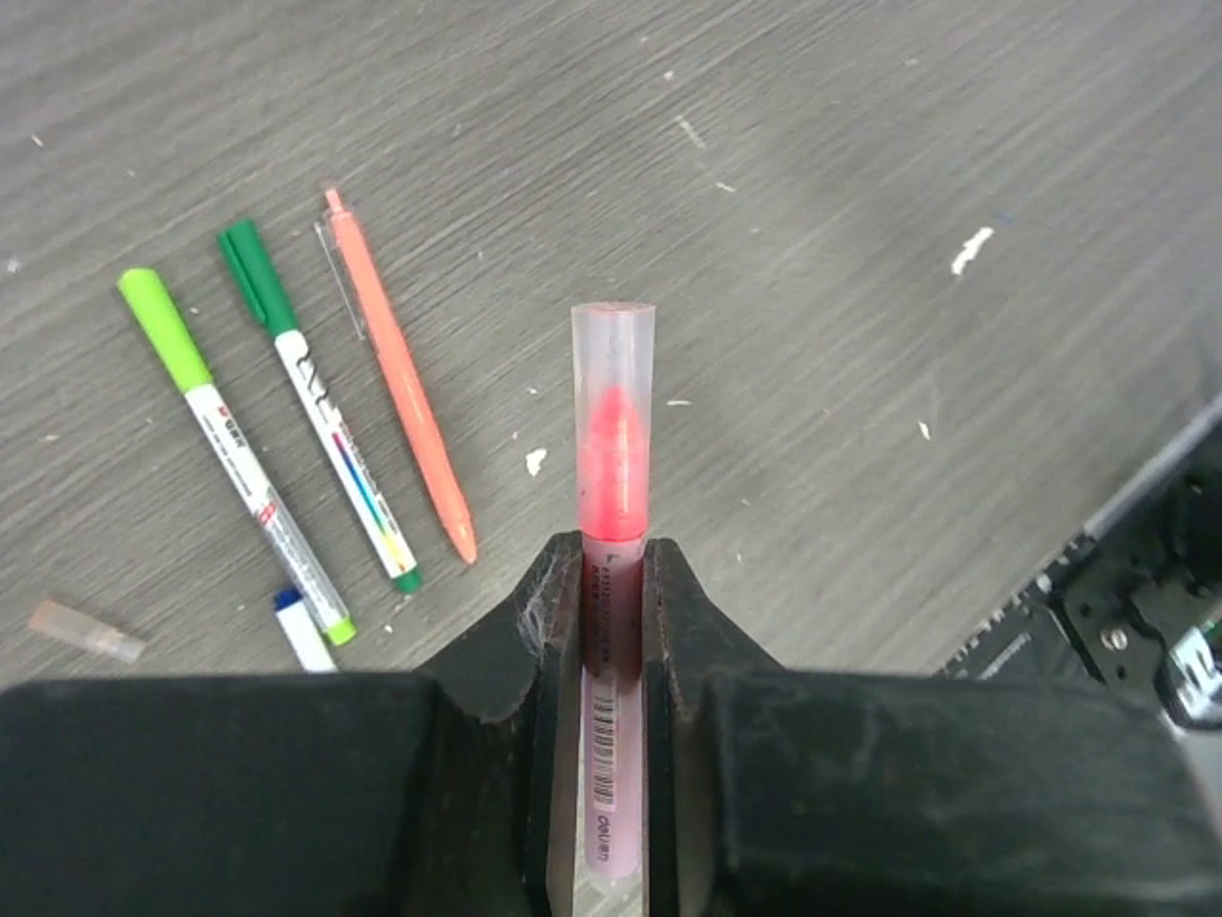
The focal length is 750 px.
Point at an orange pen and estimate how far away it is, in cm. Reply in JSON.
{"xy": [392, 352], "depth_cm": 26.8}
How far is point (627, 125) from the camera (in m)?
0.305
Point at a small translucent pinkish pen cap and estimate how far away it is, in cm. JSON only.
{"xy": [613, 333], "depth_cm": 11.9}
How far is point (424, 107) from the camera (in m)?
0.281
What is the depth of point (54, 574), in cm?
24.3
